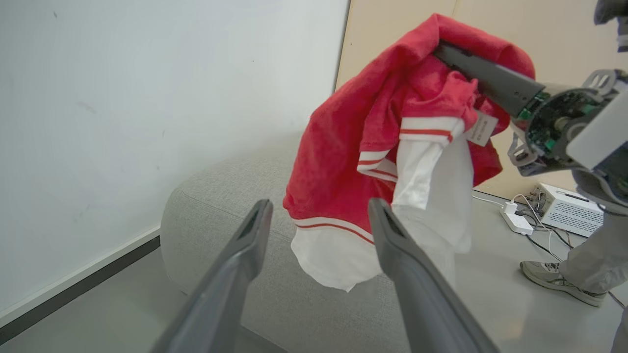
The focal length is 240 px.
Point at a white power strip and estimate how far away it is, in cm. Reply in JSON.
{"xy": [515, 223], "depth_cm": 110.4}
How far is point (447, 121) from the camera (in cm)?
15.2
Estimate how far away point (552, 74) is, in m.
1.126
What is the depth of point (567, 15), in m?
1.008
